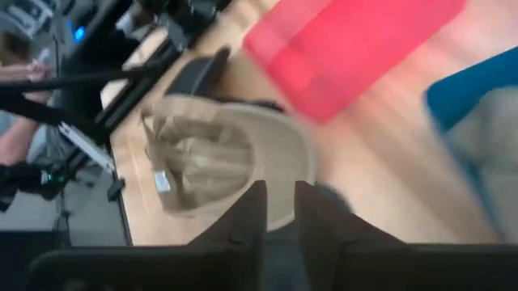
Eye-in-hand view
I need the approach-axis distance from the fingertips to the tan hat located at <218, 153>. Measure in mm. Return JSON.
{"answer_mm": 255}
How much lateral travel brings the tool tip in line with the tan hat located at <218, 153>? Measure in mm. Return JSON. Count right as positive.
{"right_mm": -65}
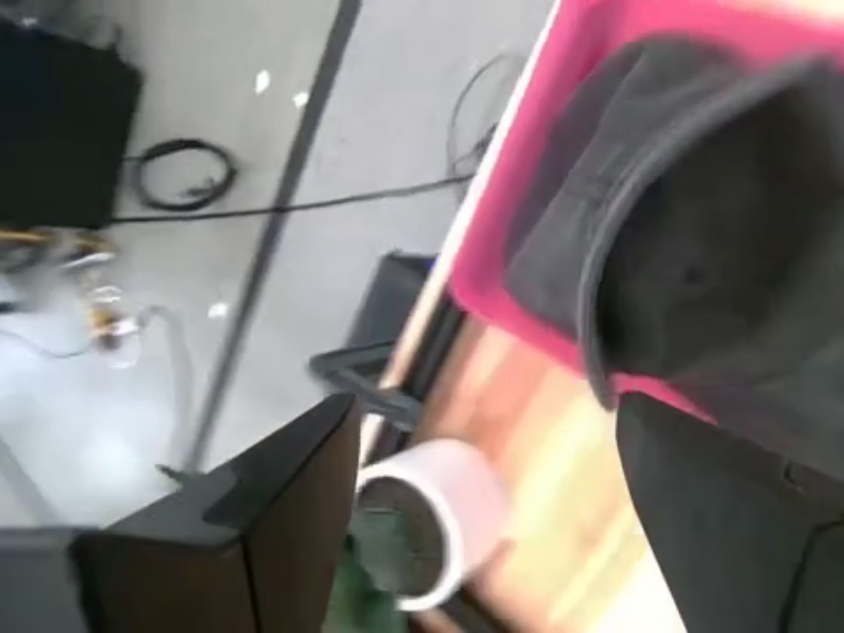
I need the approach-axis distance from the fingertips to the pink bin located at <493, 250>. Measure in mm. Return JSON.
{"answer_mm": 237}
